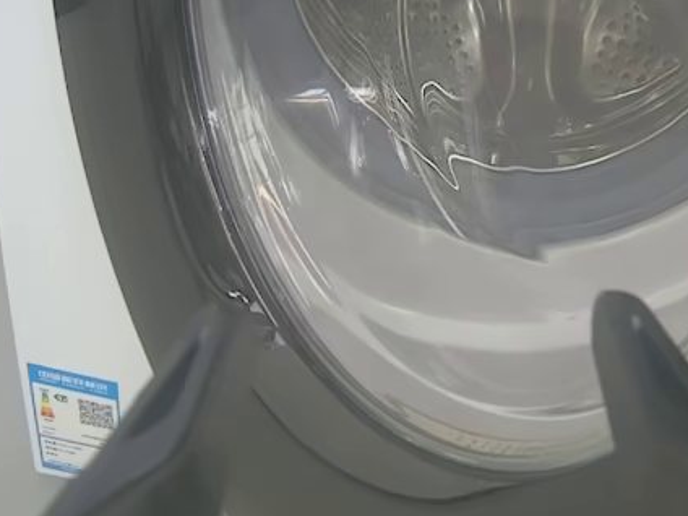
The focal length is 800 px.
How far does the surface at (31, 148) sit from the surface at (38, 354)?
165 mm
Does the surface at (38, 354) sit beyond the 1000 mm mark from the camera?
no
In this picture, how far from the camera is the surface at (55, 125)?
493 mm
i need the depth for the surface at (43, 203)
527 mm
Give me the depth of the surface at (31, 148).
506 mm
